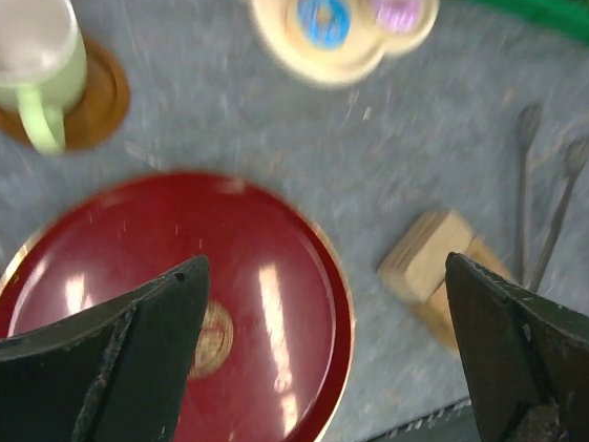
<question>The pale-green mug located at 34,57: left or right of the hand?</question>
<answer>left</answer>
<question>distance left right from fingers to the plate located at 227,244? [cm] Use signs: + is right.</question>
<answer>-9.7</answer>
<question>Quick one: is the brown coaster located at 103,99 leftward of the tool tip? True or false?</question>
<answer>true</answer>
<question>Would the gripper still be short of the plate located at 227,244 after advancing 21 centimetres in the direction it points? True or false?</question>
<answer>false</answer>
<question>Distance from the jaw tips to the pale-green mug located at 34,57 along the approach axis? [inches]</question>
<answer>7.1</answer>
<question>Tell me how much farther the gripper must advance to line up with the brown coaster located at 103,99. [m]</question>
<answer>0.226</answer>
